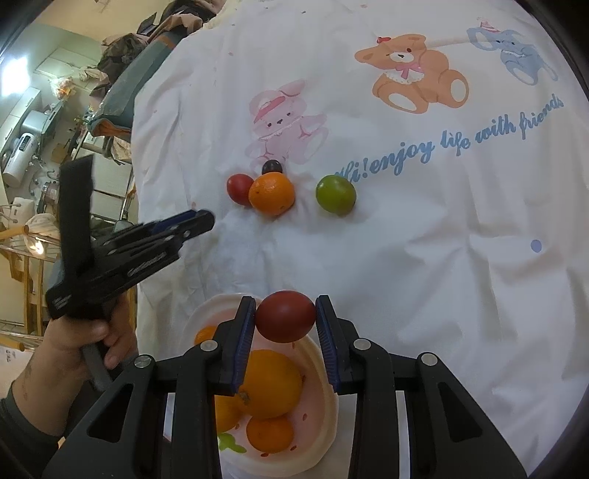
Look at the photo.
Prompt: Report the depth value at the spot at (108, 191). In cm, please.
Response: 187.0 centimeters

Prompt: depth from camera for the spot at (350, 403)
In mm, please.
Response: 143 millimeters

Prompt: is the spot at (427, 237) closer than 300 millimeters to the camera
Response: Yes

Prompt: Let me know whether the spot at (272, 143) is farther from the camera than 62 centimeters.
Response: No

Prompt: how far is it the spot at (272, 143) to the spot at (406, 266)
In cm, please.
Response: 19.9 centimeters

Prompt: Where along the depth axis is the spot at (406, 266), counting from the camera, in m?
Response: 0.142 meters

